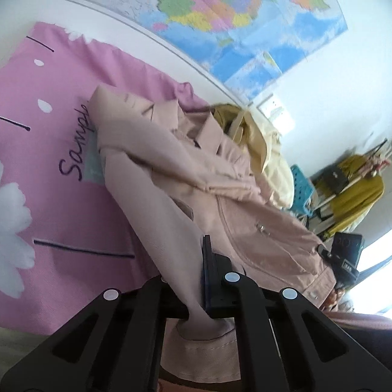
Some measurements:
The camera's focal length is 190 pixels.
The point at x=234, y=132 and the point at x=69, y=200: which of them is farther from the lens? point at x=234, y=132
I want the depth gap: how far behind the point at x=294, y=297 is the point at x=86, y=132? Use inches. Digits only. 7.0
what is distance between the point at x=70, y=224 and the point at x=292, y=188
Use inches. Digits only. 25.7
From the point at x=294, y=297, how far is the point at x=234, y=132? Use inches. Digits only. 18.7
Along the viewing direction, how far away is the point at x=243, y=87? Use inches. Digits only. 20.4
